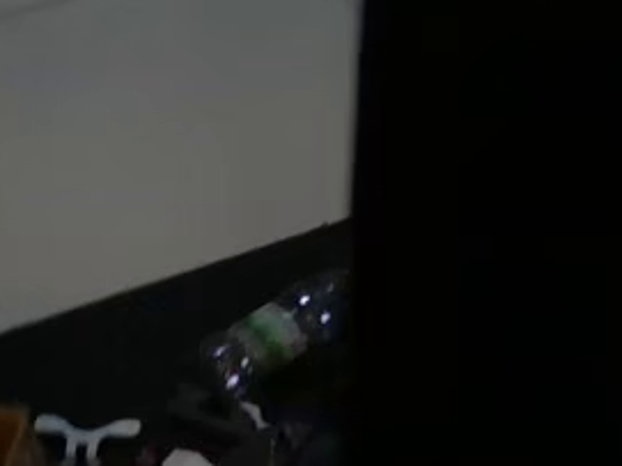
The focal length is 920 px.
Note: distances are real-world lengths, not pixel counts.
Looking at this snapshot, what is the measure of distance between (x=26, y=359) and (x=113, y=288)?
0.331 ft

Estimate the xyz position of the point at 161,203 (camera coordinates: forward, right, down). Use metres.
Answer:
(0.869, -0.140, -0.026)

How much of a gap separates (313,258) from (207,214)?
0.383ft

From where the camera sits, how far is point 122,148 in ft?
3.010

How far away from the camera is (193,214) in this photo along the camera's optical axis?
856mm

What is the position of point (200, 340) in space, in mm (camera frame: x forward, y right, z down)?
(747, -90, 90)

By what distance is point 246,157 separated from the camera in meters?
0.902

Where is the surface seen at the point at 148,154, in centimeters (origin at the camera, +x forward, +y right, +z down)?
(90.9, -15.9, -7.4)

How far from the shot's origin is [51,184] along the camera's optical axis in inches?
35.04

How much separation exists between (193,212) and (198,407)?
0.228m

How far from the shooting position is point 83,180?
89.2 cm

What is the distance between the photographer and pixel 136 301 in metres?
0.783

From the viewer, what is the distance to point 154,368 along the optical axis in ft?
2.402

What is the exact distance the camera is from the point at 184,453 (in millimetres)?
671

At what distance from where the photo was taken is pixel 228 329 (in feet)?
2.388
